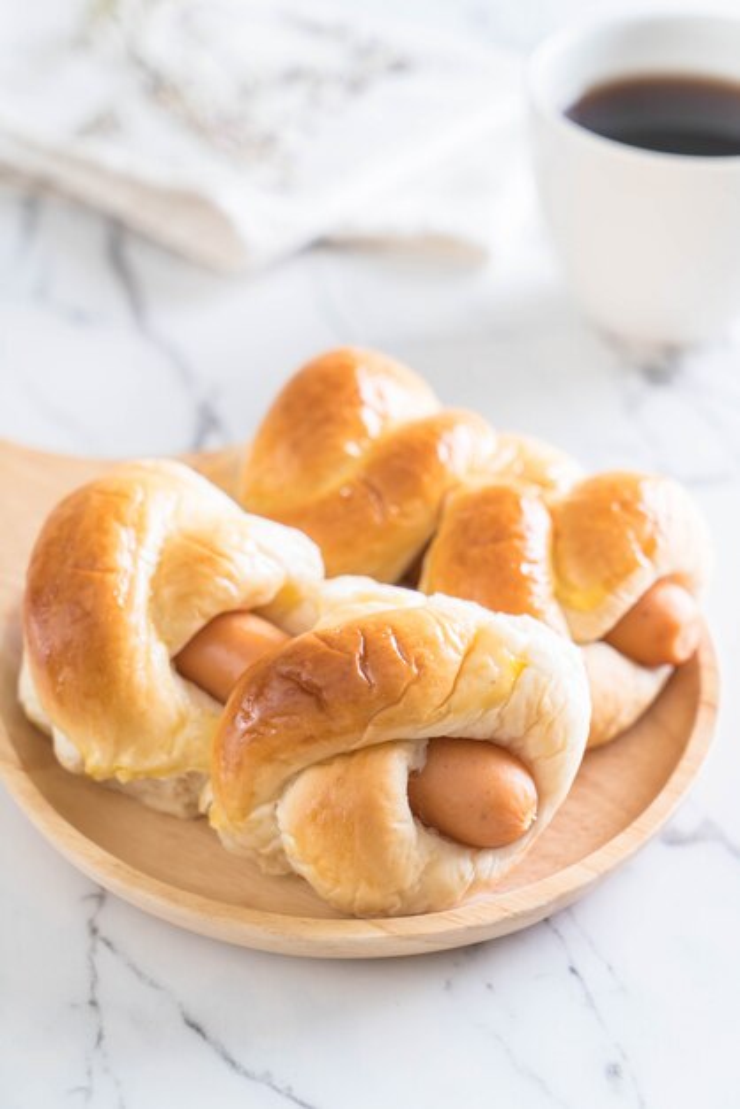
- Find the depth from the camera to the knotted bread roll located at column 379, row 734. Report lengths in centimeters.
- 59.3 centimeters
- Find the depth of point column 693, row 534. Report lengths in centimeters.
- 67.2 centimeters
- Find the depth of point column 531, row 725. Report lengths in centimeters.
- 60.0 centimeters
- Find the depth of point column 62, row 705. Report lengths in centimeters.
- 62.7 centimeters
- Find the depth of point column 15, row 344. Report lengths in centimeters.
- 85.6 centimeters
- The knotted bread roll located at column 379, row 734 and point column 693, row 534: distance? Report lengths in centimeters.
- 12.5 centimeters
